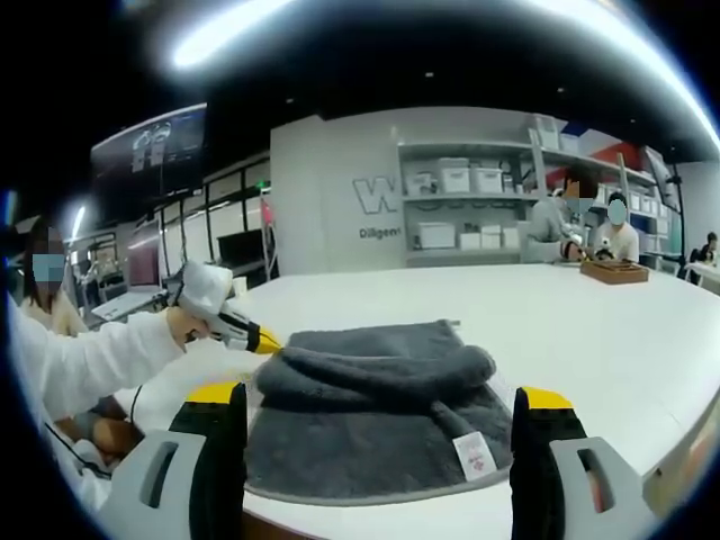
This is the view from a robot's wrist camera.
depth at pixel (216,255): 3.82 m
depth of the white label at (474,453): 0.17 m
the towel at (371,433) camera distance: 0.23 m
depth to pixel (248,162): 3.23 m
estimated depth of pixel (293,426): 0.24 m
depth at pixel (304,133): 2.55 m
